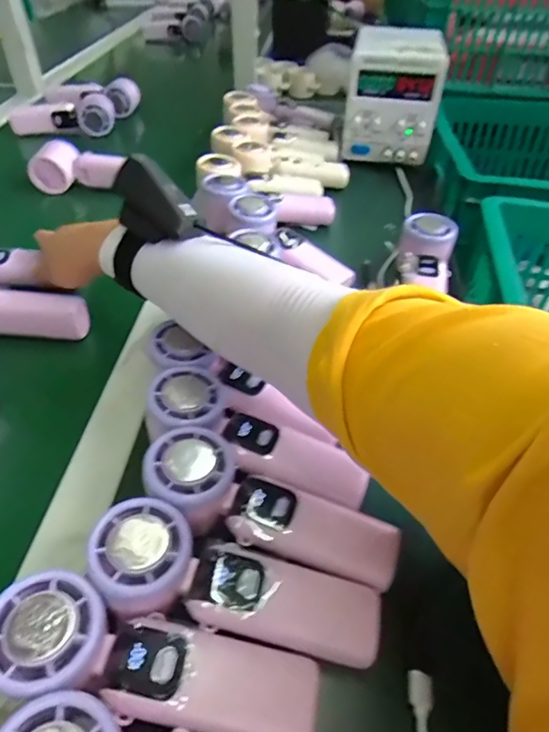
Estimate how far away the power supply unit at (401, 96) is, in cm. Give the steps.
Edges: (392, 26), (392, 163)
Real span ≈ 21.5 cm
Span in the image = 163 - 26 = 137 px
Focal length ≈ 480 px
Depth = focal length × real span / span in the image = 480 × 21.5 / 137 = 75.3 cm
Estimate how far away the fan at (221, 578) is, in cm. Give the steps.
Edges: (86, 547), (379, 609)
Real span ≈ 17.0 cm
Span in the image = √((379 - 86)² + (609 - 547)²) = 299 px
Depth = focal length × real span / span in the image = 480 × 17.0 / 299 = 27.3 cm
